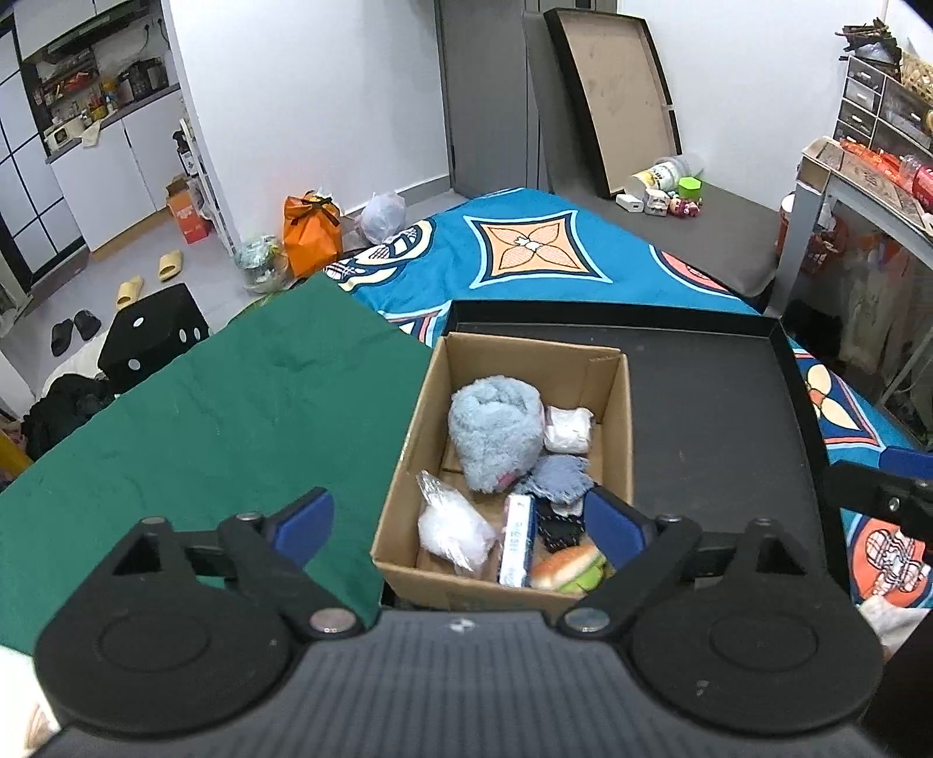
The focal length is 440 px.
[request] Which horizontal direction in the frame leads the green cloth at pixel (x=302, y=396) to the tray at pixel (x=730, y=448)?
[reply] right
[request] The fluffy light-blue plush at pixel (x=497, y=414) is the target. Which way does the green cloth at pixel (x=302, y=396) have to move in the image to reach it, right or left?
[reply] right
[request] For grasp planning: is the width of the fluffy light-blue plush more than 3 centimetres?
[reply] yes
